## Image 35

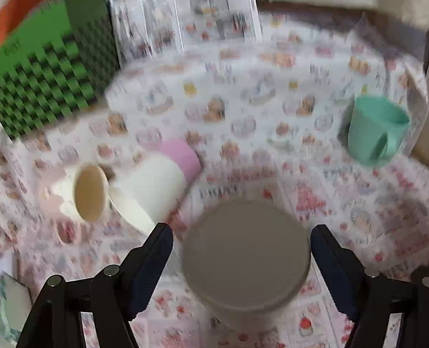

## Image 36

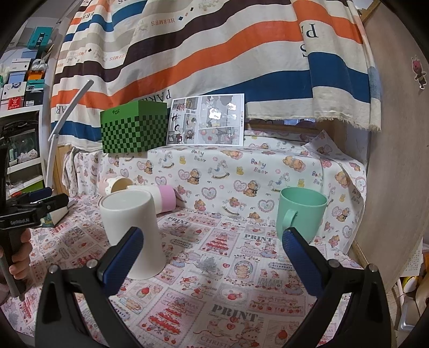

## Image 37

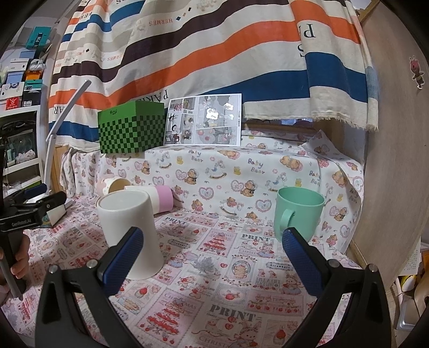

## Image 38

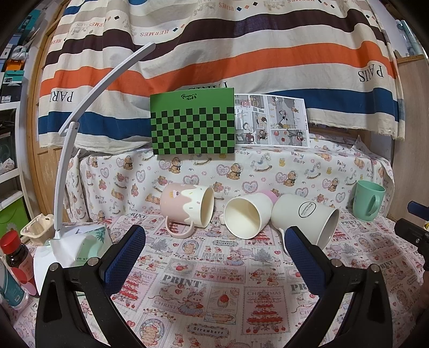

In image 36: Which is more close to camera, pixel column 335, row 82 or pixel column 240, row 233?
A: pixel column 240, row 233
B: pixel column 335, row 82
B
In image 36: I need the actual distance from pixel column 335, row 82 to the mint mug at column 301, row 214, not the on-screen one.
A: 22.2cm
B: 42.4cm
A
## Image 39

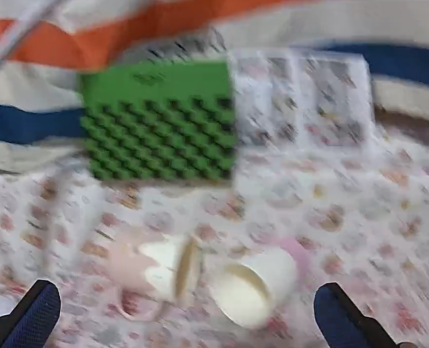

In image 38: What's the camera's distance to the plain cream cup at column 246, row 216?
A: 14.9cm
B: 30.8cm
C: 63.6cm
B
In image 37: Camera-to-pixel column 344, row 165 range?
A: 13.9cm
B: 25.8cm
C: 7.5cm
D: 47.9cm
B
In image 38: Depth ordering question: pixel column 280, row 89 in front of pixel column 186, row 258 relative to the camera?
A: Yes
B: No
B
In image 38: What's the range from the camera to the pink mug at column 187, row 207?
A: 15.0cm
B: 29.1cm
B
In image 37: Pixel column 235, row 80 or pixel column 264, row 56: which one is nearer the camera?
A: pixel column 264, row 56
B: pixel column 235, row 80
A
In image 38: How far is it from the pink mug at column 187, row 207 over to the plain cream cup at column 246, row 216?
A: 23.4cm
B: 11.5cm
B
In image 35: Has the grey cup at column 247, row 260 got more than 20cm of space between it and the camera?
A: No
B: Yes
A
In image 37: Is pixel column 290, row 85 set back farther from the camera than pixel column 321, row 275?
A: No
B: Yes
B
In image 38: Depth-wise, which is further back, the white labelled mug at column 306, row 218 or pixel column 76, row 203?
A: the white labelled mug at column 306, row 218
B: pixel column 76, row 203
B
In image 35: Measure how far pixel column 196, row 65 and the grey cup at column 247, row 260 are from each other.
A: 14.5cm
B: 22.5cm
B
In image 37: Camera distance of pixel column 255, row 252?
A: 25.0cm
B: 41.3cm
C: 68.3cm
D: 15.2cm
A
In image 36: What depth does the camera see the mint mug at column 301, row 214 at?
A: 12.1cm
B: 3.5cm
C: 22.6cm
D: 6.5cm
C
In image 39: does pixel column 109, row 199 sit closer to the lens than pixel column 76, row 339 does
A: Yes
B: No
B
